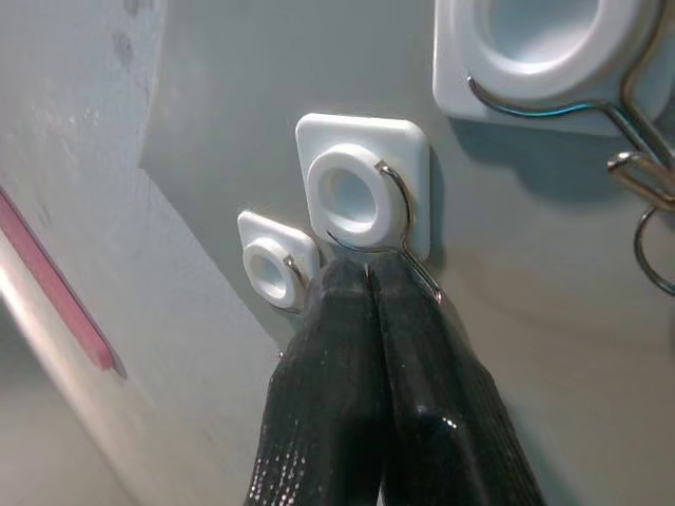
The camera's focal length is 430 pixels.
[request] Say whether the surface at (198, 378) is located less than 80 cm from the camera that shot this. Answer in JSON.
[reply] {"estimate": true}
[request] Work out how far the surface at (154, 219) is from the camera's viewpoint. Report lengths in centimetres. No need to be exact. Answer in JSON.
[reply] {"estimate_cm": 26}
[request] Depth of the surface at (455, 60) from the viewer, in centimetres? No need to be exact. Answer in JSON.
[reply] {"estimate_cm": 9}
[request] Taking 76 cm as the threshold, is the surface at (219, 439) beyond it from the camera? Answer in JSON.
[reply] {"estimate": false}
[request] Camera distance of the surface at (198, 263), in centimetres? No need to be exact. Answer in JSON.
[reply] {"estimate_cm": 25}
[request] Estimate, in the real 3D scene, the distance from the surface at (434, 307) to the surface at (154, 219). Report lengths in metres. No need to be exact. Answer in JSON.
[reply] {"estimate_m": 0.23}
